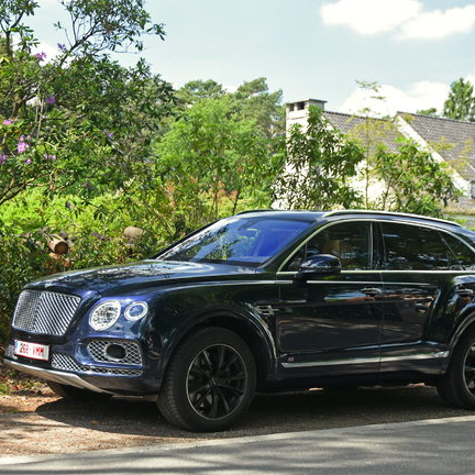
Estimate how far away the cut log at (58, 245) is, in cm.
989.1
